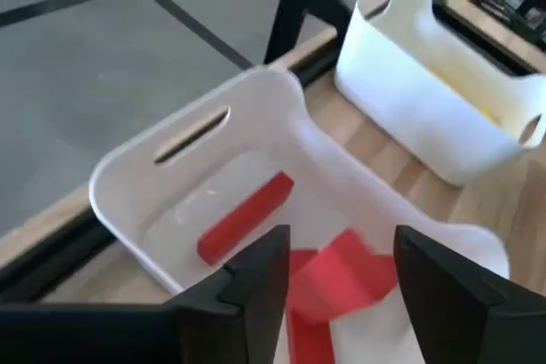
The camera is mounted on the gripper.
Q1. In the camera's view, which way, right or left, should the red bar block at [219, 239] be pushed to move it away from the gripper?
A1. left

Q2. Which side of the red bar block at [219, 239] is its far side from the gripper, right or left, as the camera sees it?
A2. left

